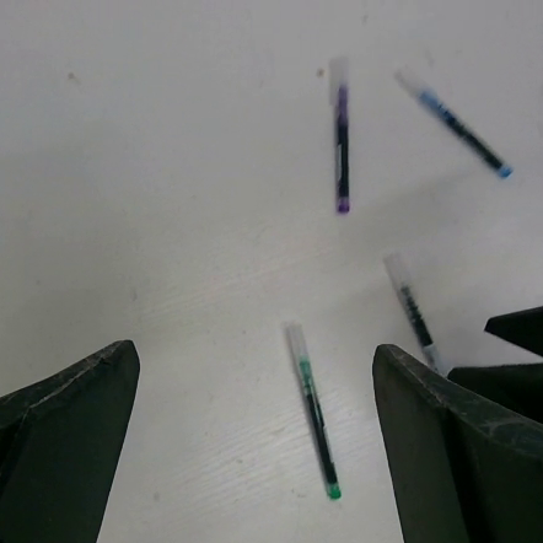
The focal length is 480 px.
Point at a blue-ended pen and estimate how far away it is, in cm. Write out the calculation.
Pixel: (412, 85)
Edges: (398, 70), (510, 173)
Size in the image = sqrt((510 - 398)**2 + (173 - 70)**2) = 152 px
True size ~ 14.3 cm
Depth = focal length * true size / size in the image = 480 * 14.3 / 152 = 45.2 cm
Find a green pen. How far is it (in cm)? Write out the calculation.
Pixel: (295, 331)
Edges: (292, 325), (336, 499)
Size in the image = sqrt((336 - 292)**2 + (499 - 325)**2) = 179 px
True size ~ 14.3 cm
Depth = focal length * true size / size in the image = 480 * 14.3 / 179 = 38.3 cm
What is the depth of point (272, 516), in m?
0.373
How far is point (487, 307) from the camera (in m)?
0.435
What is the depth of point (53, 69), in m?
0.375
